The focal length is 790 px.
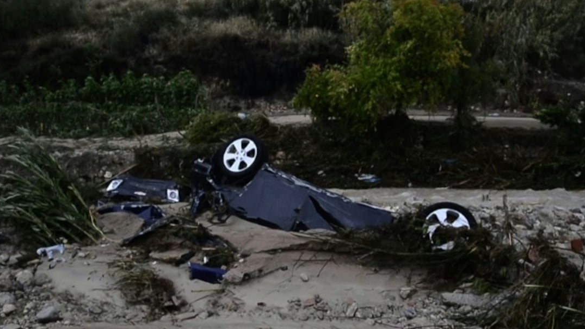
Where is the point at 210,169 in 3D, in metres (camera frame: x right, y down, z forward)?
(-1.07, 0.07, 10.35)

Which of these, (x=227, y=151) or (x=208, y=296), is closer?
(x=208, y=296)

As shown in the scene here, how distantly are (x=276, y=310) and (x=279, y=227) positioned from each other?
1855 mm

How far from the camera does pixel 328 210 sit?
28.1 feet

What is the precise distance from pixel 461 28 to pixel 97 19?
15068mm

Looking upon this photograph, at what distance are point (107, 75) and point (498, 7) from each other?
10.7 metres

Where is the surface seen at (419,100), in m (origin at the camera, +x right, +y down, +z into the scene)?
(2.07, -1.04, 12.88)

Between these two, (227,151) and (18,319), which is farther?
(227,151)

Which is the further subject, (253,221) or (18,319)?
(253,221)

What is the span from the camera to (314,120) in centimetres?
1350

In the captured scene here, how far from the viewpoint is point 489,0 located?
70.1ft

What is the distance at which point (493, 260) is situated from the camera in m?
7.05

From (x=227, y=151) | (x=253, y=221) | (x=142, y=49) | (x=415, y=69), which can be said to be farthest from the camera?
(x=142, y=49)

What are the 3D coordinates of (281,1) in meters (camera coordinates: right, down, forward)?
(-0.32, -4.76, 23.14)

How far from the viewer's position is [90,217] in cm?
864

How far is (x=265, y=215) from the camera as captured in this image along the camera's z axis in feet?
28.6

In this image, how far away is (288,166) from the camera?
13023 mm

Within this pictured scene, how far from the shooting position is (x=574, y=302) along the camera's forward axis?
6.07 meters

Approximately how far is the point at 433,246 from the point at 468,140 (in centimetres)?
650

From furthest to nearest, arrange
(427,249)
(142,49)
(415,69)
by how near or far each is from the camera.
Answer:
1. (142,49)
2. (415,69)
3. (427,249)

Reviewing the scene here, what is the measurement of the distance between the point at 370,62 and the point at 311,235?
5446 millimetres

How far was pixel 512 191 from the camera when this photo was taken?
11762mm

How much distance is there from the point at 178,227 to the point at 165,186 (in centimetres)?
306
